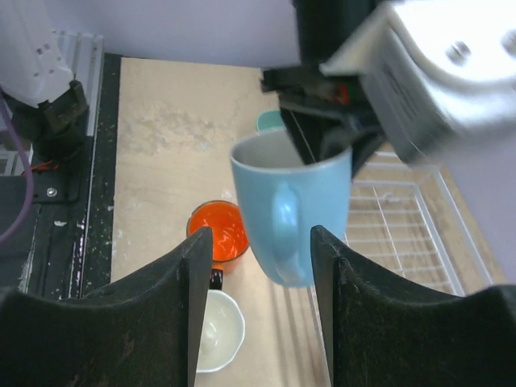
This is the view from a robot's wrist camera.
### Which of the gripper's sides, left or right, faces away from the orange mug at (221,215) from the wrist camera's view? Return JSON.
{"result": "right"}

### Relative to the light blue mug at (287,197), does the orange mug at (221,215) belong to the background or the foreground of the shot? Return JSON.
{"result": "the background"}

